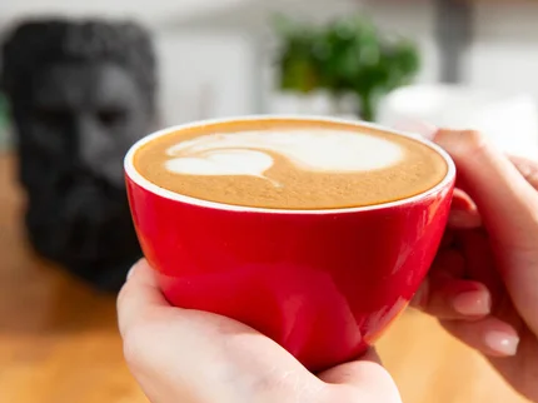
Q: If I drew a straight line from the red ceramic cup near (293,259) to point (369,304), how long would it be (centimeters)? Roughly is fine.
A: 4 cm
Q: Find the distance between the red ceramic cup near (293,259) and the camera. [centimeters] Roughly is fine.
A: 43 cm
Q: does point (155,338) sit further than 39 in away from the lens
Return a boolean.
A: False
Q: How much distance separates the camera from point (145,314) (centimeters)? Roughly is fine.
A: 48 cm
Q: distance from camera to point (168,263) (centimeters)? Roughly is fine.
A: 45 cm
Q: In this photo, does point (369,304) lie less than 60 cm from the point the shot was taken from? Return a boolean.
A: True
